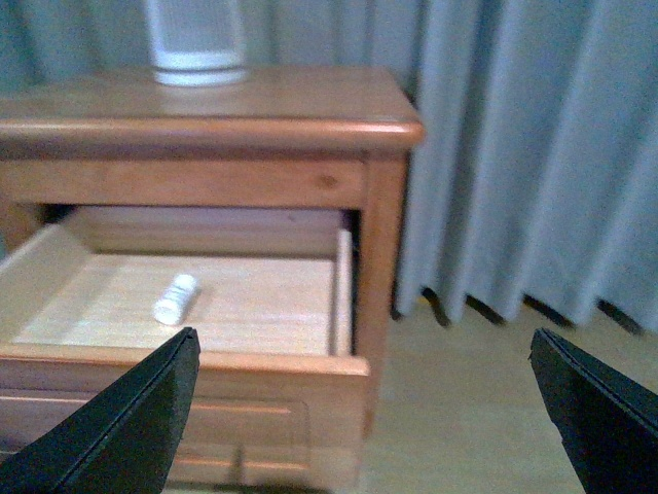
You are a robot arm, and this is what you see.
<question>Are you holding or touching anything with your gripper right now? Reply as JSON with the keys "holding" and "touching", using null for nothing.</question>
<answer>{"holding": null, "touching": null}</answer>
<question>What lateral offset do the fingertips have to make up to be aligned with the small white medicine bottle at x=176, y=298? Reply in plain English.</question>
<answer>About 176 mm to the left, I think.</answer>
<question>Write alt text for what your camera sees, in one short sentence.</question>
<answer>An open wooden drawer with a small white object inside, beside a grey-blue curtain.</answer>
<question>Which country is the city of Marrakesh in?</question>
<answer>Morocco</answer>
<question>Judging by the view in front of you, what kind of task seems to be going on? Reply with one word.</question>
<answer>Tidying</answer>
